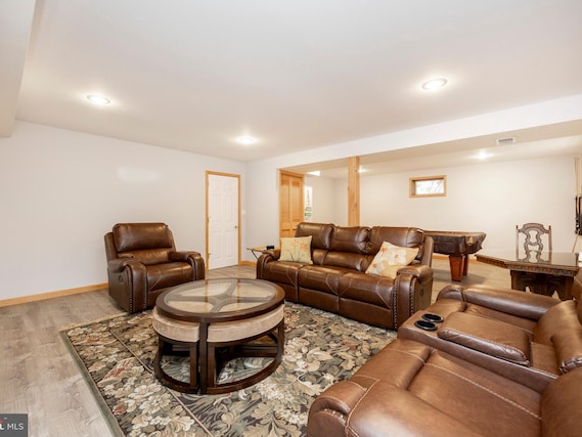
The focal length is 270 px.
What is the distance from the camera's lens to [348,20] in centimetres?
178

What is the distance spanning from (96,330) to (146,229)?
1706mm

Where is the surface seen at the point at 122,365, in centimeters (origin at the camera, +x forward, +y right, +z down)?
(210, -132, 115)

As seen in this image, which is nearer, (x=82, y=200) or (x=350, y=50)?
(x=350, y=50)

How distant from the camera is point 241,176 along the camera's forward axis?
637cm

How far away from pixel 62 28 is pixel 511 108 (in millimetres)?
4370

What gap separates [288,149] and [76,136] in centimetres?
342

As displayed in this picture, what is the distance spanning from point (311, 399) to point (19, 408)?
1800 mm

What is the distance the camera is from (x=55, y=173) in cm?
383

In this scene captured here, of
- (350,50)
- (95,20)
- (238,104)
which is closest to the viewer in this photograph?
(95,20)

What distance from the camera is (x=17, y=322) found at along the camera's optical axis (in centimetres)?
290

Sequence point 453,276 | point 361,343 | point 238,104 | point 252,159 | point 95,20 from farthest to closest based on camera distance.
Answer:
point 252,159, point 453,276, point 238,104, point 361,343, point 95,20

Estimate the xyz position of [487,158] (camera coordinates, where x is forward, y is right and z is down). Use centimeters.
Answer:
(601, 423, -131)

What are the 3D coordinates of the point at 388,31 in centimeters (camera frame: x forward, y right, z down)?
(188, 66, -128)

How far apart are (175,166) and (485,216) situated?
23.2ft

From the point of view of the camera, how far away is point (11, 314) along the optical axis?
3138 millimetres

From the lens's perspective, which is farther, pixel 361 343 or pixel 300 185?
pixel 300 185

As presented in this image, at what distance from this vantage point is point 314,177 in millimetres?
8568

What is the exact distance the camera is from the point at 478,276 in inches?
205

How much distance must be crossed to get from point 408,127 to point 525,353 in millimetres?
3396

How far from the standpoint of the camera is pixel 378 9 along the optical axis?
1681 millimetres

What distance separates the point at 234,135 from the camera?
4.22 meters
